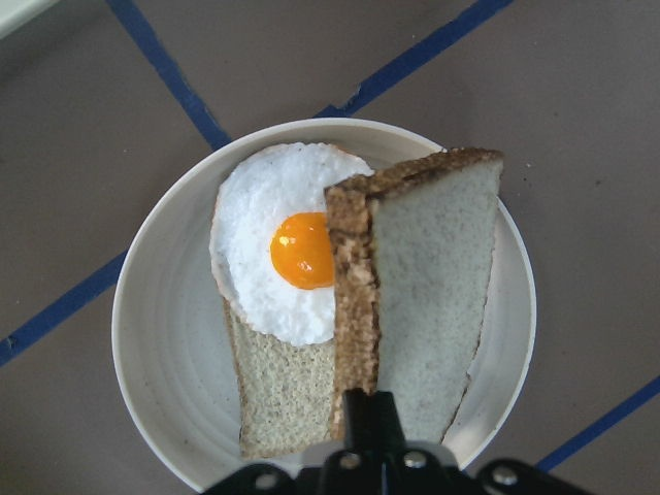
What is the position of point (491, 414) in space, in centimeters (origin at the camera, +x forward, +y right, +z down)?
(24.7, 8.2, 8.6)

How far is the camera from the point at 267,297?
21.4 cm

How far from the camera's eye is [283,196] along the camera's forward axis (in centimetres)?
20.8

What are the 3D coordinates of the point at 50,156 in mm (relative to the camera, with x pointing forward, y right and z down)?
(218, -128, -42)

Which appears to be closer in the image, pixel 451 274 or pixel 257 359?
pixel 451 274

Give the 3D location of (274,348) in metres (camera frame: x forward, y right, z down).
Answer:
(0.228, -0.027, 0.048)

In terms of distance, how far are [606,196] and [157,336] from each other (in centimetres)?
24.2

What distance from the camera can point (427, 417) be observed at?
0.606ft

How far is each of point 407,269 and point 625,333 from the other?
19.5 cm

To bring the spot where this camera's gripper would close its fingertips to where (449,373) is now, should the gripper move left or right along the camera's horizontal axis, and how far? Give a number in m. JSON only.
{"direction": "right", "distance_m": 0.034}

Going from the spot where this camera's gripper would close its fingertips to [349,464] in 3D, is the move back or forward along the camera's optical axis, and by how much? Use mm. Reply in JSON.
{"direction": "back", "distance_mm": 49}

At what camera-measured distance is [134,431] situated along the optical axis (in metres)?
0.248

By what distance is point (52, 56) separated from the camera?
0.210m

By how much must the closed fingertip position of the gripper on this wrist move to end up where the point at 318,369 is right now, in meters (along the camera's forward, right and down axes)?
(0.073, -0.019, 0.002)

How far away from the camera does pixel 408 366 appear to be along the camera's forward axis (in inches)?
6.54

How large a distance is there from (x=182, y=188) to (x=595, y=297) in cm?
22.8

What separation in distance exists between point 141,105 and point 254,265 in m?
0.090

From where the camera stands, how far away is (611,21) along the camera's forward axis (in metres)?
0.241

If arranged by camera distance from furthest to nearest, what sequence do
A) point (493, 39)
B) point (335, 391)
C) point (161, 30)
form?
point (493, 39) → point (161, 30) → point (335, 391)

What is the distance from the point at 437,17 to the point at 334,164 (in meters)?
0.091

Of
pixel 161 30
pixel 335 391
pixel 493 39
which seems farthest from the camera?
pixel 493 39

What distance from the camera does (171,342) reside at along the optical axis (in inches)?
9.00

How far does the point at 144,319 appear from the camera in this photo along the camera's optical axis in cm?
21.7

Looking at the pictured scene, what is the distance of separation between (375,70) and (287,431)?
0.594 feet

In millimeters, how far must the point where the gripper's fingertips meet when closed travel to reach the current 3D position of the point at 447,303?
50

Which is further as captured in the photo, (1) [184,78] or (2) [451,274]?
(1) [184,78]
